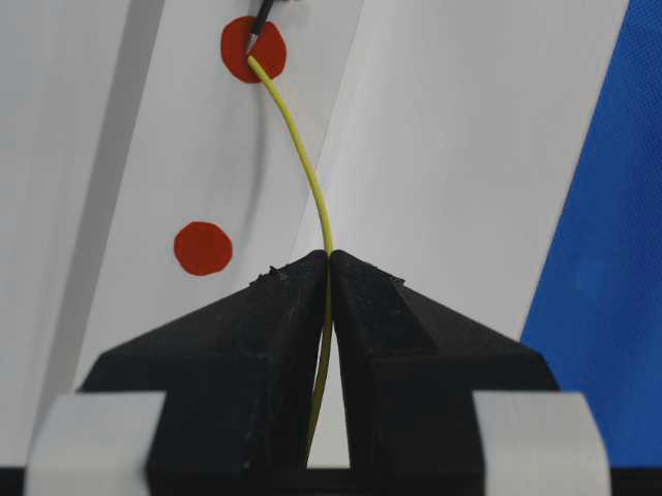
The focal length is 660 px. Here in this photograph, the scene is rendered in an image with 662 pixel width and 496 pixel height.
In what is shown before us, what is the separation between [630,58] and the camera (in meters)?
0.225

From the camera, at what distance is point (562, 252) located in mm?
234

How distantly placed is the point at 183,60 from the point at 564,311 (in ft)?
0.517

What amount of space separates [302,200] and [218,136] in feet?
0.102

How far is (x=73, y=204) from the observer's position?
8.49 inches

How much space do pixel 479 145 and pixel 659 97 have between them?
0.217 ft

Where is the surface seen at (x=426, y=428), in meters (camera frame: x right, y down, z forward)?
(0.011, 0.019, 0.067)

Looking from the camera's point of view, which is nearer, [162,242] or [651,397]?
[162,242]

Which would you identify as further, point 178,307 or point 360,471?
point 178,307

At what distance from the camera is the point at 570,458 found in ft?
0.207

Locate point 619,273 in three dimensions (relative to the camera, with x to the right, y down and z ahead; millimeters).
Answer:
(108, 11, 237)

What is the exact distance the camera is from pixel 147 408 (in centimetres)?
6.9

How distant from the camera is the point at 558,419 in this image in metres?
0.067

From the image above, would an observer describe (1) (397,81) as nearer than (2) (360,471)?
No

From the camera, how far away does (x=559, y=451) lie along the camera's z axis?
64 mm

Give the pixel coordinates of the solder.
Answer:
[301,155]

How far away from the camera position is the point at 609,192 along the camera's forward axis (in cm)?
23.2
